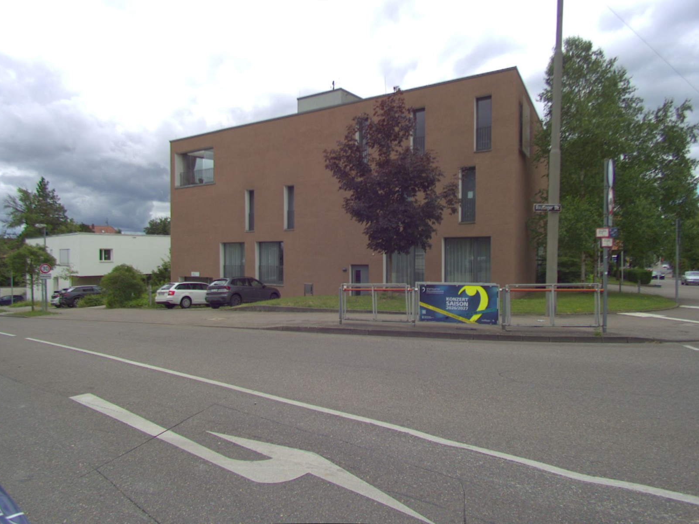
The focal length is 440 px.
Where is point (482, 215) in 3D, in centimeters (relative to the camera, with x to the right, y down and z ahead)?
(603, -206, 2029)

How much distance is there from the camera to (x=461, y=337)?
989 cm

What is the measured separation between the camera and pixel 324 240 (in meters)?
24.4

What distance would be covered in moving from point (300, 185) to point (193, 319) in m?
11.0

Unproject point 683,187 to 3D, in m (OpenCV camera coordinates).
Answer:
(13.87, -3.01, 18.97)

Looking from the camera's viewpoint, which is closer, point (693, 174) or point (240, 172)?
point (693, 174)

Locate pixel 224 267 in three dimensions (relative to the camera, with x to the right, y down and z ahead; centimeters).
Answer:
(-838, 34, 2877)

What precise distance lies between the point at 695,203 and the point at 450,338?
17217 mm

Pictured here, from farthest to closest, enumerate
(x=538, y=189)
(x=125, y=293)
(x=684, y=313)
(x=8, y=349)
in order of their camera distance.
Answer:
(x=125, y=293) > (x=538, y=189) > (x=684, y=313) > (x=8, y=349)

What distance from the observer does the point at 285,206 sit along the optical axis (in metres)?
25.9

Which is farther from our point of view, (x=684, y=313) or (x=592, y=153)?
(x=592, y=153)

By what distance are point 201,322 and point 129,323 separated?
3689 mm

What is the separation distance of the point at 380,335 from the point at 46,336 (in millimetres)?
10344

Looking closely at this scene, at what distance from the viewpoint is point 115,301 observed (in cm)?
2814

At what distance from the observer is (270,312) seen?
1735 cm

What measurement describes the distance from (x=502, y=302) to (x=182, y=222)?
25.5 meters

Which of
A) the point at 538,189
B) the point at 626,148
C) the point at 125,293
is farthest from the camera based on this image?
the point at 125,293

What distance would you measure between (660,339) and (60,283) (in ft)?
191

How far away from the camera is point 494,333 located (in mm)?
9721

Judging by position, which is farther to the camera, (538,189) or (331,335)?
(538,189)

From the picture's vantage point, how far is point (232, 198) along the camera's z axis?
2784 centimetres

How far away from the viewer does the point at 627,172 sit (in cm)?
1925

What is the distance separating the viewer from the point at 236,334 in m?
11.7
